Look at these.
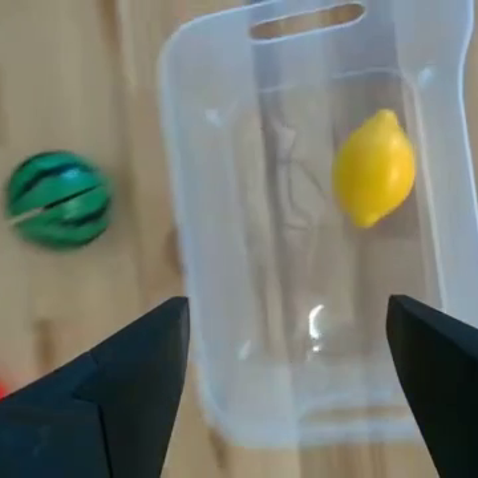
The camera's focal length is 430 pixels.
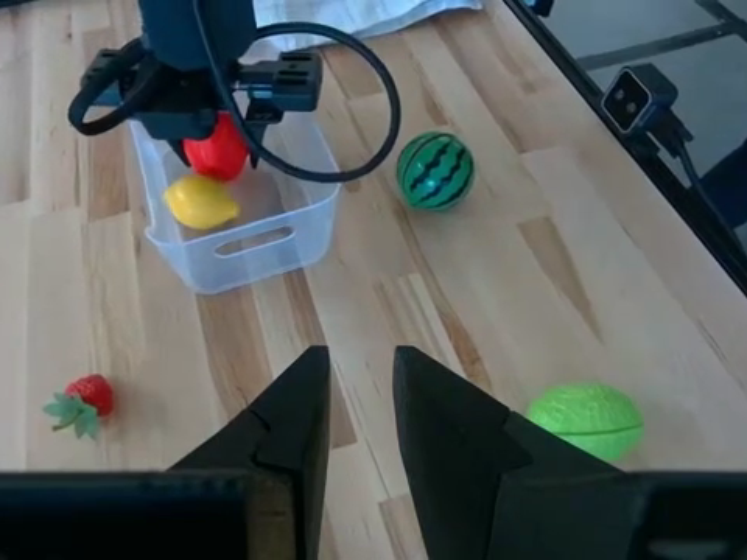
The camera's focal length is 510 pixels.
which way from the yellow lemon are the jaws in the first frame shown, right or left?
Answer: left
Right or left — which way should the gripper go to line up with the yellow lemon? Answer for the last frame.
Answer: left
